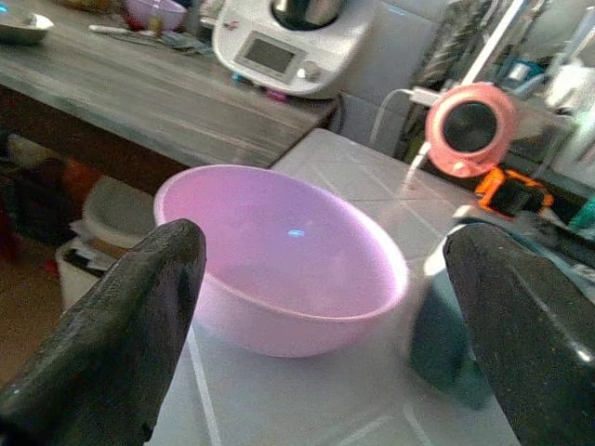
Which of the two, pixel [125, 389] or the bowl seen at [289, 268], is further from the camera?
The more distant is the bowl seen at [289, 268].

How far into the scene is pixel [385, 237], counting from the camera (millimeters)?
I'd estimate 242 mm.

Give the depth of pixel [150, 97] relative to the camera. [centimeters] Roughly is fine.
It's about 51 cm away.

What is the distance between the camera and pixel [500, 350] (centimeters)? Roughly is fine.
About 8 cm.

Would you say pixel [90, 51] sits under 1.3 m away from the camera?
yes

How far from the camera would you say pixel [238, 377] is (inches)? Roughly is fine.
Depth: 7 in.

